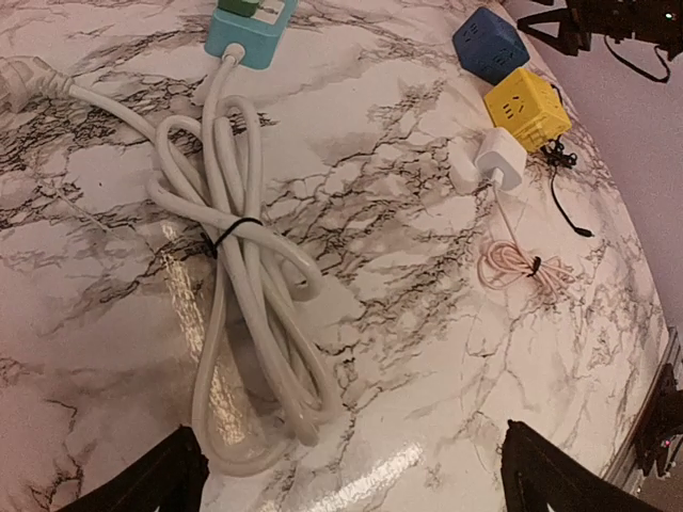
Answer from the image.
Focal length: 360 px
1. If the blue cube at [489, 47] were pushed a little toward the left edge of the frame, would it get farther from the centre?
No.
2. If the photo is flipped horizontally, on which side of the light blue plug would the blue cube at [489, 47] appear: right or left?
Left.
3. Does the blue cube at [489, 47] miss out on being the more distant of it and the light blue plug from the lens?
No.
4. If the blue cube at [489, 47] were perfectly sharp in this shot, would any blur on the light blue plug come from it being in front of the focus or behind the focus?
In front of the focus.
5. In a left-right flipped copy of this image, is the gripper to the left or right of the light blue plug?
Left.
